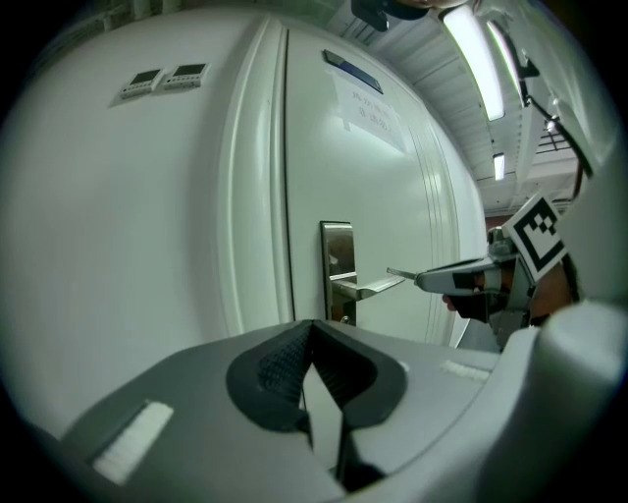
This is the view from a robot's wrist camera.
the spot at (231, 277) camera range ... 0.177 metres
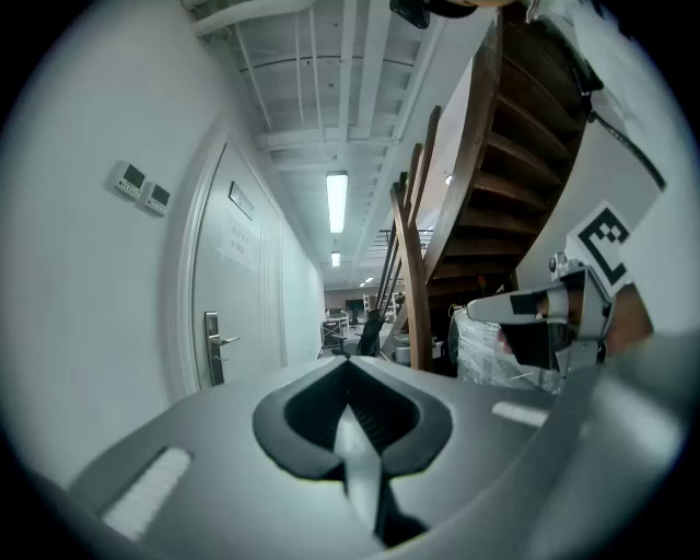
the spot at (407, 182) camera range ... 1.350 metres
